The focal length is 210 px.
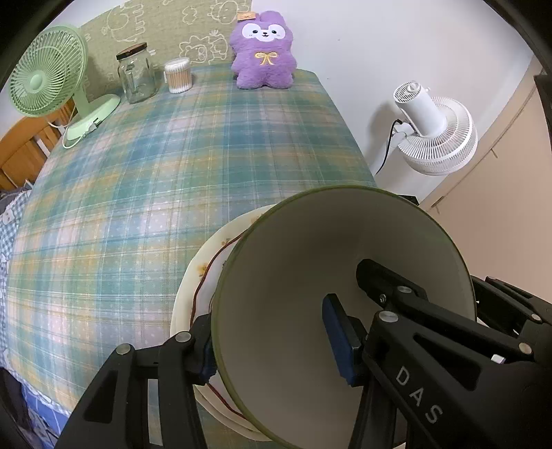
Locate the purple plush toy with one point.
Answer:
(263, 51)

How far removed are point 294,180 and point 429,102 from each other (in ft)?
1.52

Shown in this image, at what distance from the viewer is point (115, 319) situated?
16.7cm

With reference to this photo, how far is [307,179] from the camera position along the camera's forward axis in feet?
0.86

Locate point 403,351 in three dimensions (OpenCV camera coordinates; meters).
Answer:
(0.034, 0.030, 0.044)

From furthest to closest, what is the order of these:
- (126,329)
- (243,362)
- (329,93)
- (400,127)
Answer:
1. (329,93)
2. (400,127)
3. (126,329)
4. (243,362)

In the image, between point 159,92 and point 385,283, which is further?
point 159,92

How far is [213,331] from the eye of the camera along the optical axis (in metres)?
0.07

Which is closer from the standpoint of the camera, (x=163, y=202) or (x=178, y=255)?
(x=178, y=255)

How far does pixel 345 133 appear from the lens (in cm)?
31.9

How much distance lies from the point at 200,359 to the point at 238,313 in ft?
0.09

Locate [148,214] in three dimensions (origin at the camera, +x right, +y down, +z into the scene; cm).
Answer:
(-15.6, -3.2, 22.0)

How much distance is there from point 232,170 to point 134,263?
16.4cm

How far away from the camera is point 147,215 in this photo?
0.22 metres

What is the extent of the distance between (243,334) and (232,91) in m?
0.44

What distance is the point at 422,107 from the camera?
36.1 centimetres

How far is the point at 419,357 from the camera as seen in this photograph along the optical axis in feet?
0.13

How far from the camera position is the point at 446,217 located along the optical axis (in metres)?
0.90
